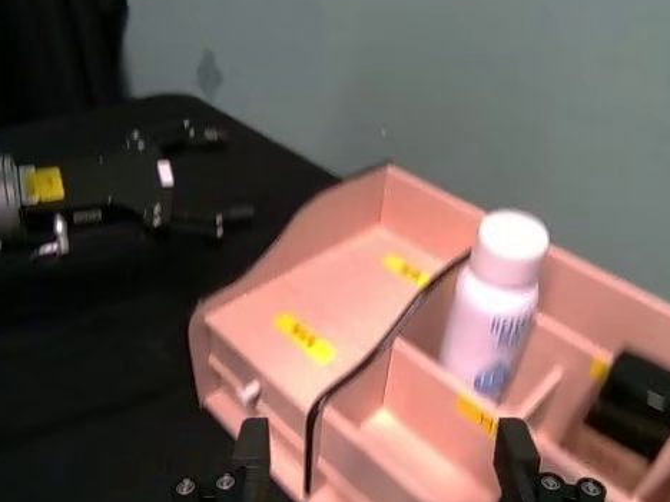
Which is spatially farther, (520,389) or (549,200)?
(549,200)

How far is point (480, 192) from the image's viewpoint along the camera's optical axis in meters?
0.56

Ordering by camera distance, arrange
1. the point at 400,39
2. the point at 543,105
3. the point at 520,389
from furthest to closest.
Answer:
the point at 400,39, the point at 543,105, the point at 520,389

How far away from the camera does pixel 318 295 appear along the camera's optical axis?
15.36 inches

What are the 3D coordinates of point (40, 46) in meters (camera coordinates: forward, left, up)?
(0.904, 0.463, 0.323)

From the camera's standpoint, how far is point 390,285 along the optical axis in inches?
15.90

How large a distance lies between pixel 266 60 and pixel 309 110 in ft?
0.30

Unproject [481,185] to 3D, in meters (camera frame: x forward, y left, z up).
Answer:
(0.558, -0.147, 0.066)

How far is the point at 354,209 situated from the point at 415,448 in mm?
180

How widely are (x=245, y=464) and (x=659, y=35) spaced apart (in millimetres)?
416

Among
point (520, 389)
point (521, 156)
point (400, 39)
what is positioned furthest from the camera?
point (400, 39)

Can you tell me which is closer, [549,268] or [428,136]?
[549,268]

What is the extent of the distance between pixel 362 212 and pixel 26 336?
0.937 ft

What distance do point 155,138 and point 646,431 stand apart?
1.208ft

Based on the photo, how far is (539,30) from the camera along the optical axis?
1.501 ft

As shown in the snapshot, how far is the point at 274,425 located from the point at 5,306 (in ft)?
0.92

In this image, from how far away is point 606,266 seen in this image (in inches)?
19.39

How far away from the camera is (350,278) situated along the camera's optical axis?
0.41m

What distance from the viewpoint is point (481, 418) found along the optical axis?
0.29 meters

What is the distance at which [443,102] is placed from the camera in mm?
554

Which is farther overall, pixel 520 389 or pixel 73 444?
pixel 73 444

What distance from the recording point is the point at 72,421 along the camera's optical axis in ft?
1.29

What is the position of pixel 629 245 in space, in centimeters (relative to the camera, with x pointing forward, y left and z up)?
(47.0, -25.2, 0.5)
